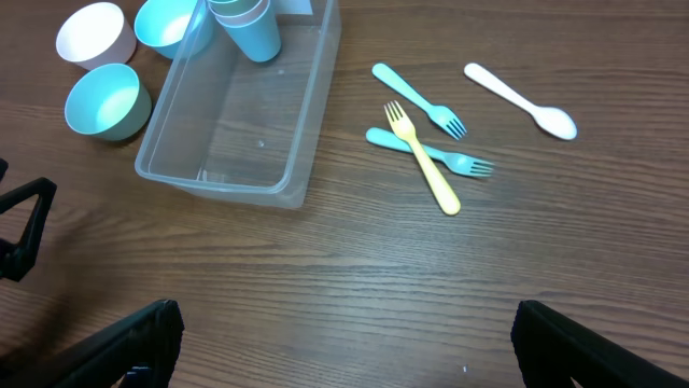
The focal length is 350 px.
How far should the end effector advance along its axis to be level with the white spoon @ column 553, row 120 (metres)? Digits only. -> 0.342
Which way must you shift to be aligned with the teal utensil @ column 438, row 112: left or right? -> right
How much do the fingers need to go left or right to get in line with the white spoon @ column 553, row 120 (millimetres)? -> 250 right
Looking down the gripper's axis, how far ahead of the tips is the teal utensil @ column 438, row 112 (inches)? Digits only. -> 14.7
